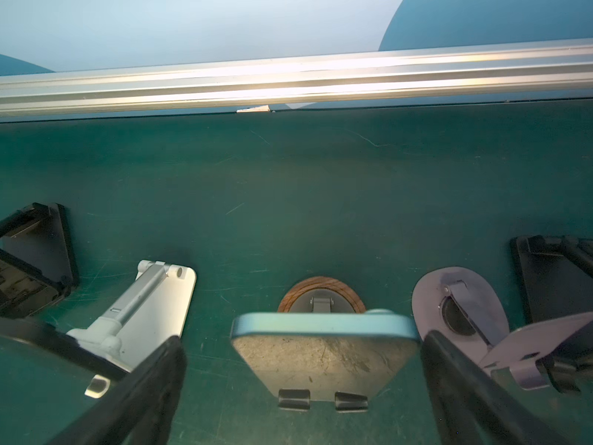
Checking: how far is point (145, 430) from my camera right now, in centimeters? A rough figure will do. Point (145, 430) has a depth from the camera of 8 cm.
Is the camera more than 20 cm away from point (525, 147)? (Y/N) Y.
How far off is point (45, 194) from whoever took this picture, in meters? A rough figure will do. The depth of point (45, 194) is 0.33 m.
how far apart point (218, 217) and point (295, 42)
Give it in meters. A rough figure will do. The distance separating point (218, 217) and point (295, 42) is roughly 0.20 m.
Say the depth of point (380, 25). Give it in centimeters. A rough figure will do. The camera is separated from point (380, 25) by 24 cm.
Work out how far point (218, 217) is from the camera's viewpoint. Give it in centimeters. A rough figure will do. Seen from the camera, point (218, 217) lies at a depth of 30 cm.
